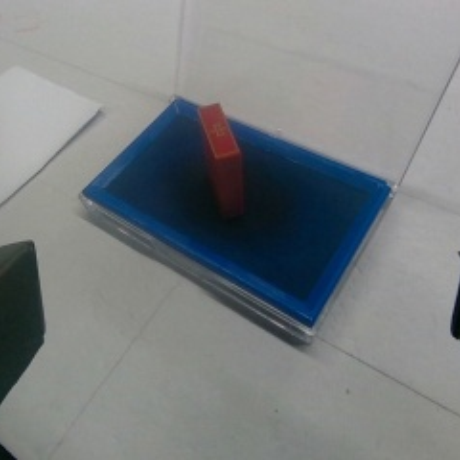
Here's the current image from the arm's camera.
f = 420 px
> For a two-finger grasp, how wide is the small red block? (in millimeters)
Roughly 14mm.
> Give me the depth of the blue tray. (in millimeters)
Roughly 177mm.
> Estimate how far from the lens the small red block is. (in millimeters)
Its depth is about 163mm.
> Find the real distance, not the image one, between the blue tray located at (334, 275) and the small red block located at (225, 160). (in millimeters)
About 68mm apart.
